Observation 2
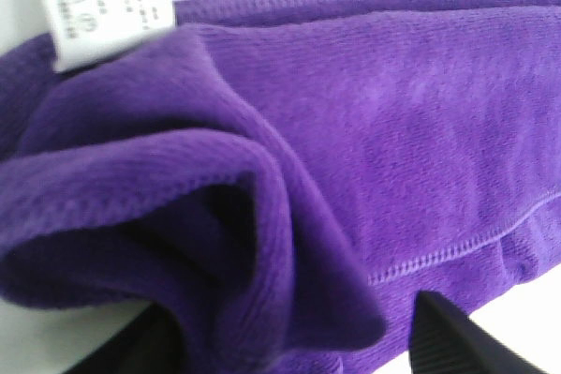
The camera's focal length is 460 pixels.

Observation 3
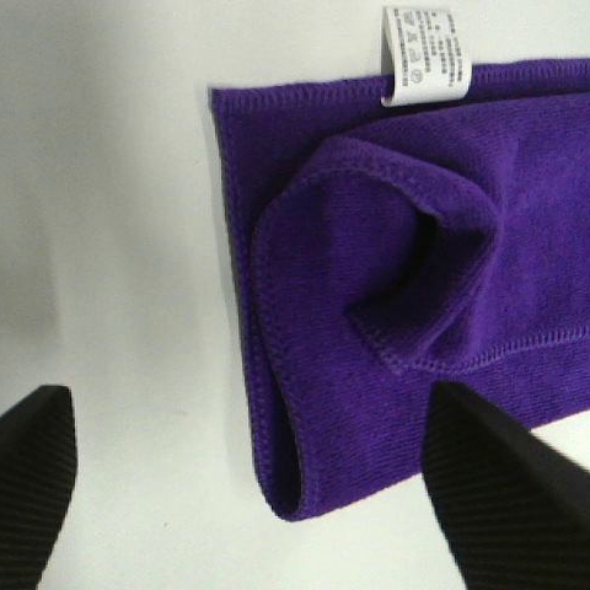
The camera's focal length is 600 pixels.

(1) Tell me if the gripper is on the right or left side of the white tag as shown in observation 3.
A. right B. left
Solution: B
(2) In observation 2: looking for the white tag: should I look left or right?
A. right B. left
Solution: B
